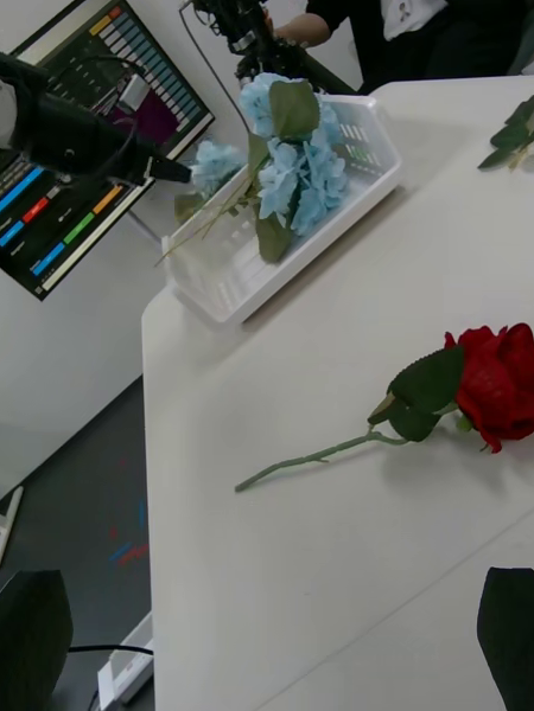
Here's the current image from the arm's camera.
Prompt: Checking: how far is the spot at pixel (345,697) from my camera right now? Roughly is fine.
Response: Estimated at 29 cm.

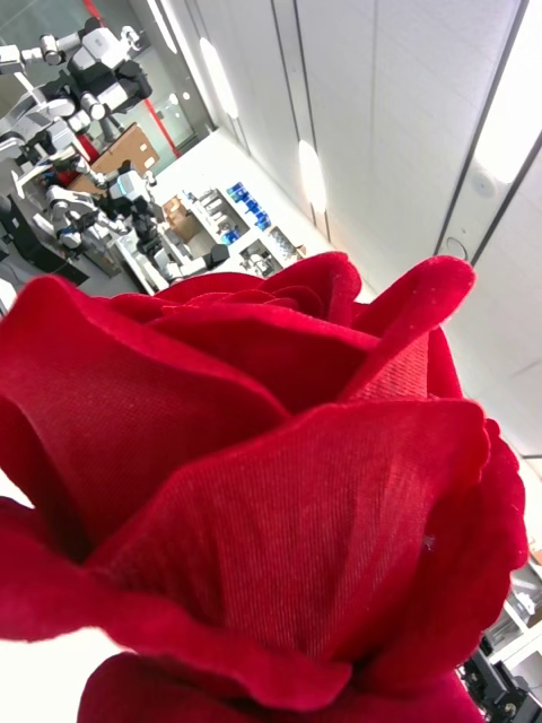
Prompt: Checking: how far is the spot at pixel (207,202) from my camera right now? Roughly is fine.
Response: Estimated at 677 cm.

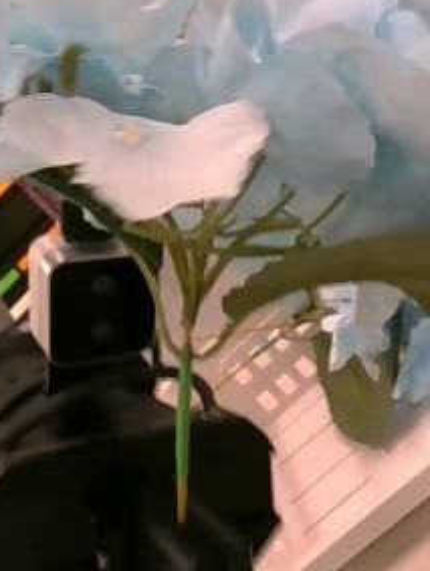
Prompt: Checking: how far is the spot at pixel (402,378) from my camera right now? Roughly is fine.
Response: Estimated at 61 cm.

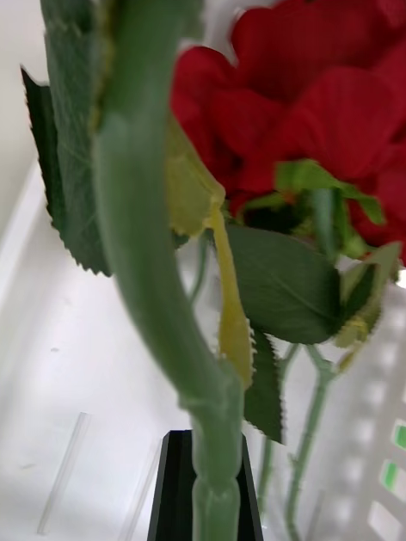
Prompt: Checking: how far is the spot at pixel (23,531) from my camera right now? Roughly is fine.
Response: Estimated at 19 cm.

